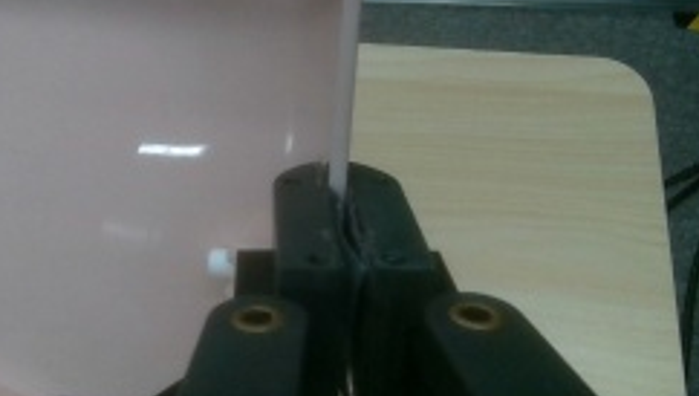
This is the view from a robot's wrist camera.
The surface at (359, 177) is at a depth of 10.7 cm.
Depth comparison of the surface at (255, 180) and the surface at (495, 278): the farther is the surface at (495, 278).
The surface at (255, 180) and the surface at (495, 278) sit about 17.4 cm from each other.
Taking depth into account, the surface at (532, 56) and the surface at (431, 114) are 6.5 cm apart.
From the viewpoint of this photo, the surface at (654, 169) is 32.1 cm away.
